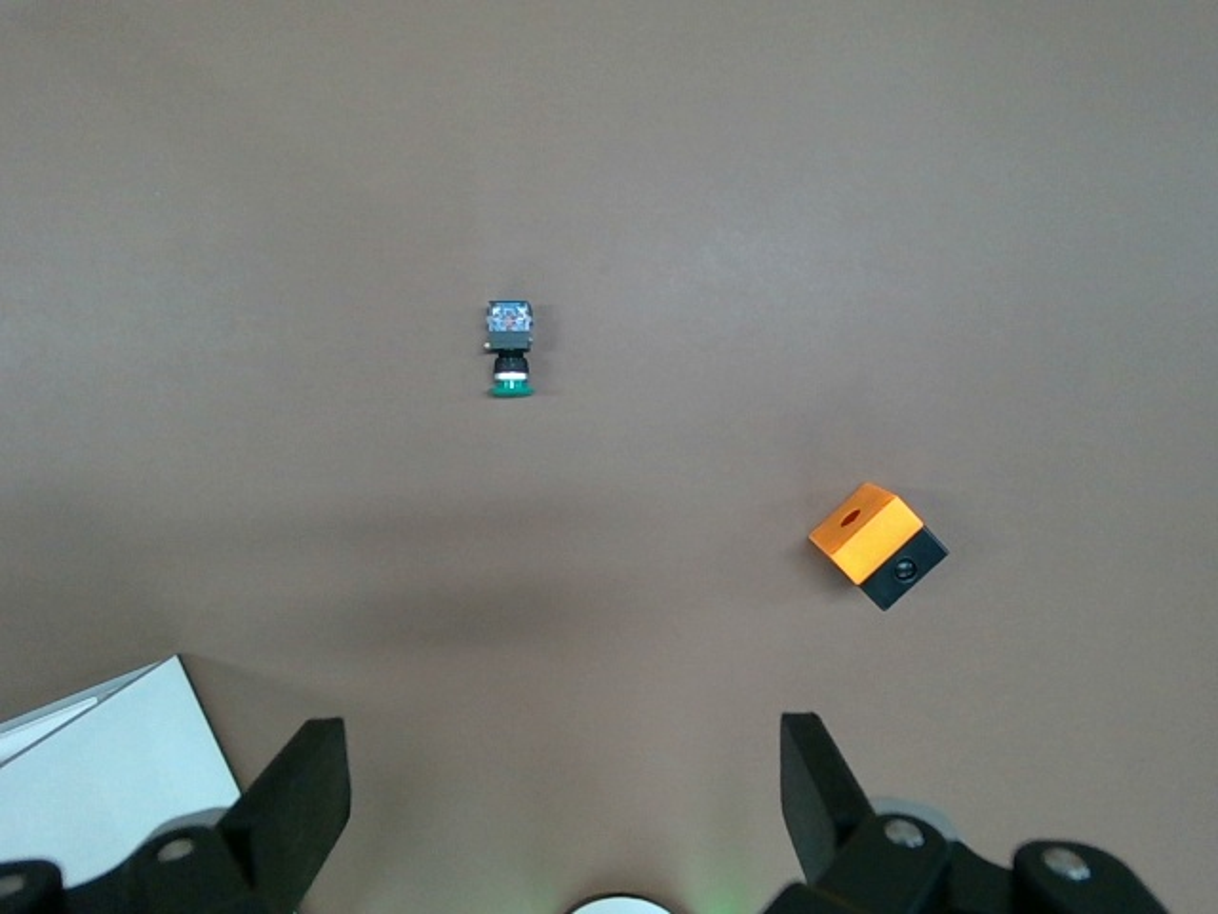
### Before the grasp: does the orange block fit within a 4.1 inches grip aperture? Return a boolean.
true

